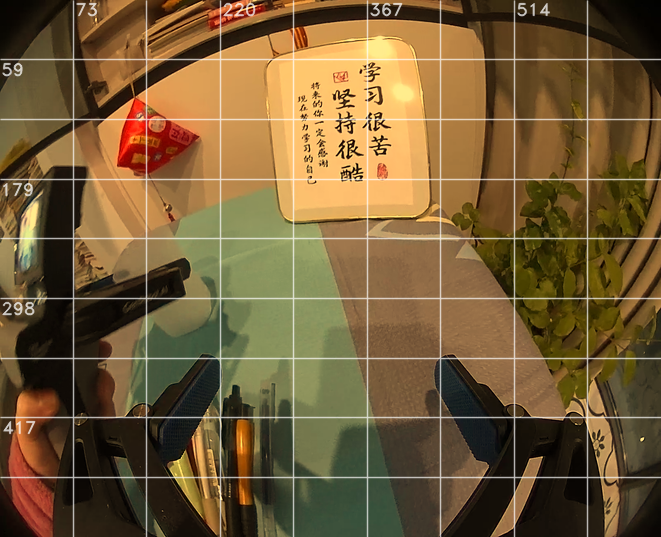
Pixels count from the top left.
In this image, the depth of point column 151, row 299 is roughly 13.0 centimetres.
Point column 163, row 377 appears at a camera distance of 20.5 centimetres.
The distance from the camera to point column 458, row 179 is 66.6 centimetres.
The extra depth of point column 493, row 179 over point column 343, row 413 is 51.2 centimetres.
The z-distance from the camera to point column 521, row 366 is 15.2 centimetres.
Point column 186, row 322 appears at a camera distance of 23.0 centimetres.
